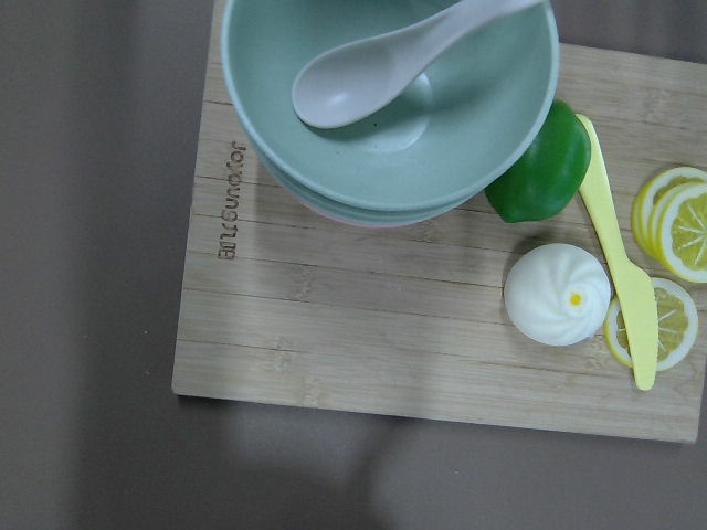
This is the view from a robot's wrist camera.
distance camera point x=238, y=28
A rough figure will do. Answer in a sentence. In this image, the depth of point x=238, y=28 is roughly 204 mm.
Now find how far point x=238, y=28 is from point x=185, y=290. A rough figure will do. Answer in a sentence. Measured point to point, point x=185, y=290 and point x=238, y=28 are 161 mm apart.
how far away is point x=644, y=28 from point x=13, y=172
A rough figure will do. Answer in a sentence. The actual distance between point x=13, y=172 and point x=644, y=28 is close to 410 mm.
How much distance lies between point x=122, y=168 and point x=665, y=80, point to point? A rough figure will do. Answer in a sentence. Measured in 3D, the distance from point x=122, y=168 to point x=665, y=80 is 344 mm.
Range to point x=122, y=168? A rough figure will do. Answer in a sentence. The estimated depth of point x=122, y=168 from the camera is 318 mm.
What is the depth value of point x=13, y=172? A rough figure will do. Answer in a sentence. Looking through the camera, point x=13, y=172 is about 315 mm away.
